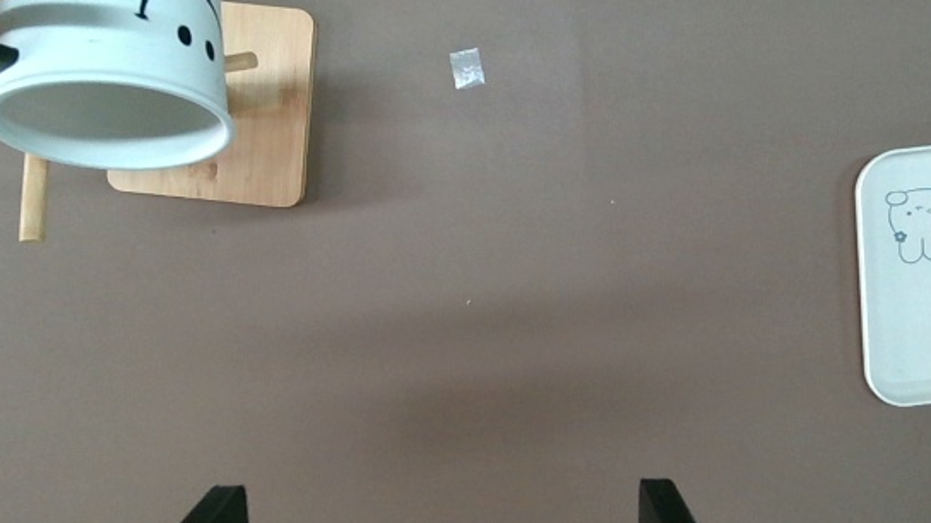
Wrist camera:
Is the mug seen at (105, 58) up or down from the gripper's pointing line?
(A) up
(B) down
A
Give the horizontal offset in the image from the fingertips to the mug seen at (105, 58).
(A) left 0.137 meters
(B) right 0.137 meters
A
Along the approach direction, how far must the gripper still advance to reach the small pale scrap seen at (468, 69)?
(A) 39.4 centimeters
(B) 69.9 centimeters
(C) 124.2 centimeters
A
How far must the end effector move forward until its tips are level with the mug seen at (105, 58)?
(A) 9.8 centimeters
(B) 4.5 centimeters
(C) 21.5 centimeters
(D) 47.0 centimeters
A
